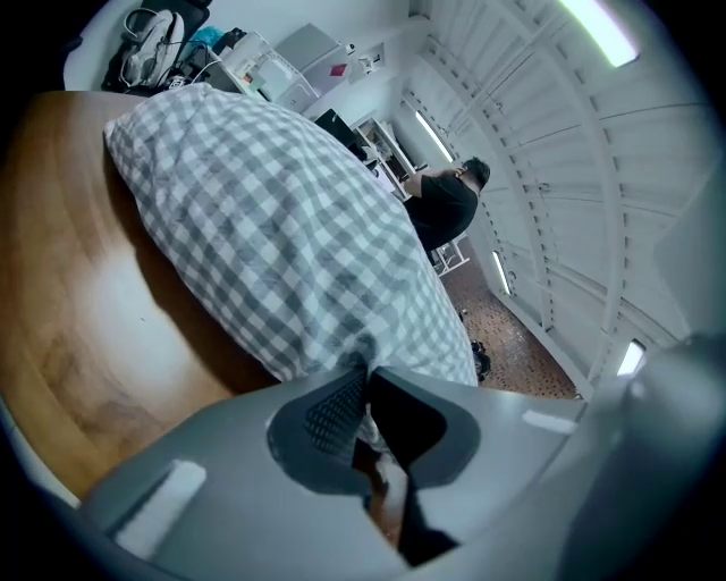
[request] What's the distance between pixel (508, 325) and pixel (497, 373), in m? Use a full sentence.
[reply] Measured in 3D, the distance from pixel (508, 325) to pixel (497, 373) is 1.54 m.
[request] Could you check which is nearer to the camera, pixel (491, 336) or pixel (364, 143)? Use a full sentence.
[reply] Of pixel (491, 336) and pixel (364, 143), nearest the camera position is pixel (364, 143).
[request] is pixel (508, 325) nearer to camera compared to pixel (497, 373)
[reply] No
[request] Could you work out the distance between pixel (364, 143) and pixel (491, 336), in m? Use a full sentence.
[reply] The distance of pixel (364, 143) from pixel (491, 336) is about 5.40 m.
